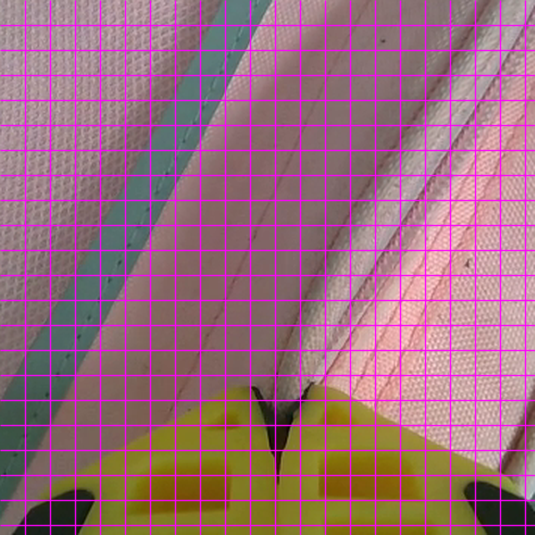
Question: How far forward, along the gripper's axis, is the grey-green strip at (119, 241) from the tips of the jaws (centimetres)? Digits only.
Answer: 3.6

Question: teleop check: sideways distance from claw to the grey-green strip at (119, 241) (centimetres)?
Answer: left: 3.2

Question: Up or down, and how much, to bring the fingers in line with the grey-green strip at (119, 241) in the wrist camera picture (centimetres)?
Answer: up: 1.3

